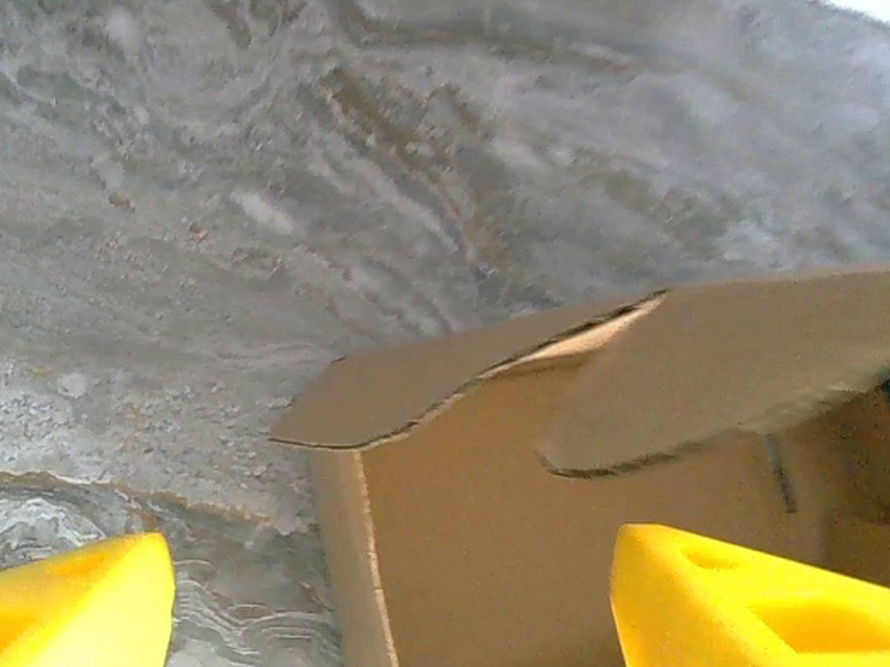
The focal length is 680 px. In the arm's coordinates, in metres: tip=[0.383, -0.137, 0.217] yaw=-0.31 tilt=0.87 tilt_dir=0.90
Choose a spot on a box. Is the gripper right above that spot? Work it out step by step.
Box: at (483, 457)
Going straight down, the gripper lands at: (192, 558)
Offset right in the picture ≈ 0.132 m
Offset up in the picture ≈ 0.047 m
Picture right, in the arm's axes = (cos(yaw), sin(yaw)) = (cos(-0.31), sin(-0.31)) = (0.952, -0.305)
Picture up, in the arm's axes = (-sin(yaw), cos(yaw)) = (0.305, 0.952)
Move = offset right * picture right + offset up * picture up = 0.132 * (0.952, -0.305) + 0.047 * (0.305, 0.952) = (0.140, 0.004) m
Goal = tip + move = (0.383, -0.137) + (0.140, 0.004) = (0.523, -0.133) m
Length of the move = sqrt(0.140^2 + 0.004^2) = 0.140 m
Lined up (within 0.02 m)? 0.140 >= 0.02, so no
